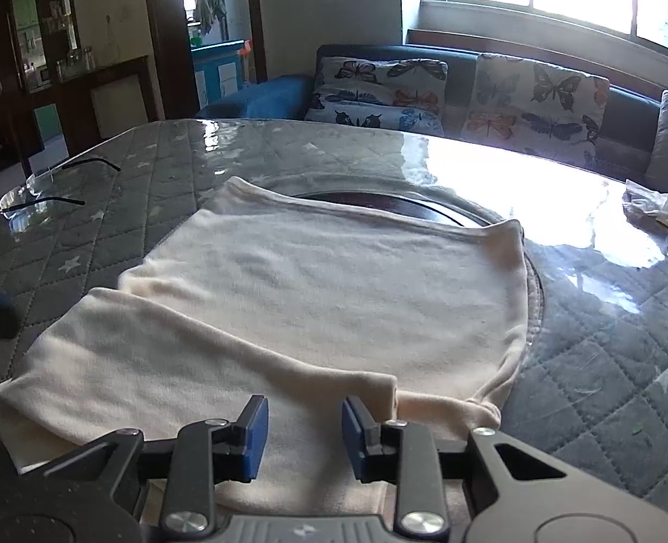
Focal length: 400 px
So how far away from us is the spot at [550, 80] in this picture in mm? approximately 1390 mm
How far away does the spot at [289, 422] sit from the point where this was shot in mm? approximately 174 mm
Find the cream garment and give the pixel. [315, 306]
